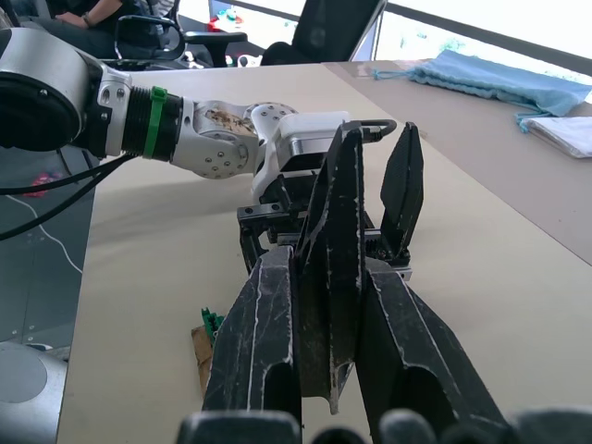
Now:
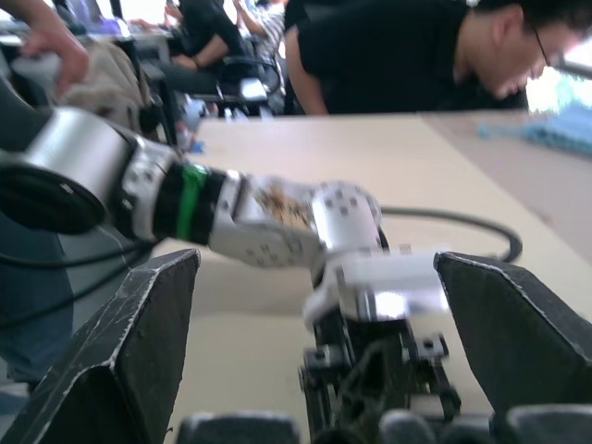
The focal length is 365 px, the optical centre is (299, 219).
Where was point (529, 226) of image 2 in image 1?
hidden
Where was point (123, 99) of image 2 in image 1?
hidden
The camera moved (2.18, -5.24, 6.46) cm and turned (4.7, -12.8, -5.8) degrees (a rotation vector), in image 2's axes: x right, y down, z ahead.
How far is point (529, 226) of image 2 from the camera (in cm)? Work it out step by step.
In image 1: hidden, so can't triangulate
Depth by eye ~ 37.2 cm
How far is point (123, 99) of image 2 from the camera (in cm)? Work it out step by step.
In image 1: hidden, so can't triangulate
Depth by eye ~ 119.5 cm
